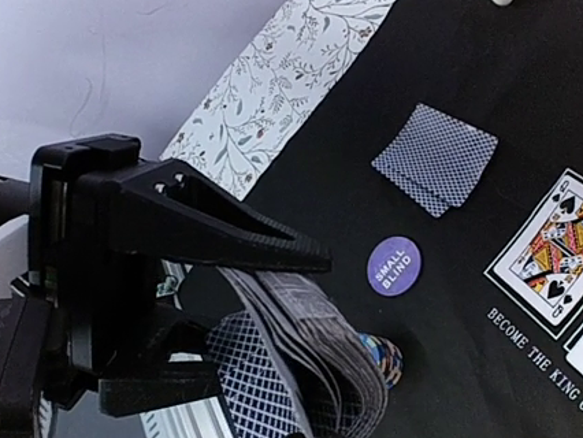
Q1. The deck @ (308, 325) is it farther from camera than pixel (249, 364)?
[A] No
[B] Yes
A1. [A] No

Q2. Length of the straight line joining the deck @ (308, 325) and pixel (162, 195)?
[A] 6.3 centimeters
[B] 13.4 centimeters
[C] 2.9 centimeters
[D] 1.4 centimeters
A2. [A] 6.3 centimeters

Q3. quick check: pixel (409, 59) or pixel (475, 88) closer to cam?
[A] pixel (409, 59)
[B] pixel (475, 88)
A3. [B] pixel (475, 88)

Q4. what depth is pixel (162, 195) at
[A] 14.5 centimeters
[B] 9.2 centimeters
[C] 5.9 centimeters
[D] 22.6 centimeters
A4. [A] 14.5 centimeters

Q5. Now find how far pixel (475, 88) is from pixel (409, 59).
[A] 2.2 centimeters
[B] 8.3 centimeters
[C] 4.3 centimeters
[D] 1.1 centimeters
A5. [B] 8.3 centimeters

